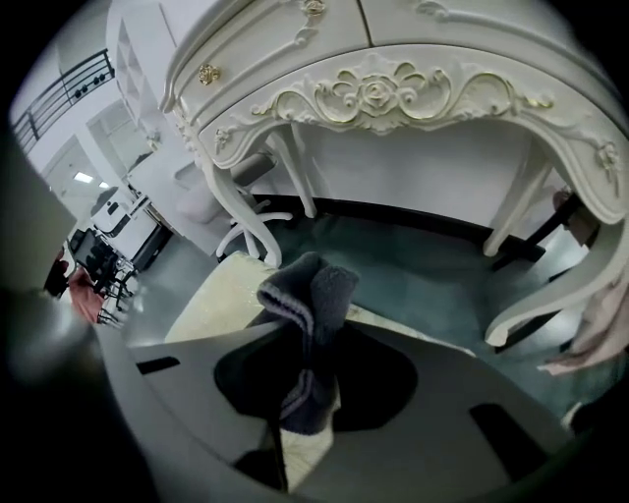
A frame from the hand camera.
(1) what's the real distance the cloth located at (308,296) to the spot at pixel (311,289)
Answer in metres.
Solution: 0.005m
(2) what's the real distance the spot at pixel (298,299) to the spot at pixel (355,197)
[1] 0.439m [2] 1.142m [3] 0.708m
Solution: 3
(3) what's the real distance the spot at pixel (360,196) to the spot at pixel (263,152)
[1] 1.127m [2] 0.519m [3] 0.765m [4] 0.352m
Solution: 2
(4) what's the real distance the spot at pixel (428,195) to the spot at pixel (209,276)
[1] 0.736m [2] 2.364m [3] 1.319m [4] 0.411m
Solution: 1
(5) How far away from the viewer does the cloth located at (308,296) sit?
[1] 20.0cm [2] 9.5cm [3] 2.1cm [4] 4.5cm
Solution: 2
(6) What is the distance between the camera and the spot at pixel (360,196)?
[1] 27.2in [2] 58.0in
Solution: 1
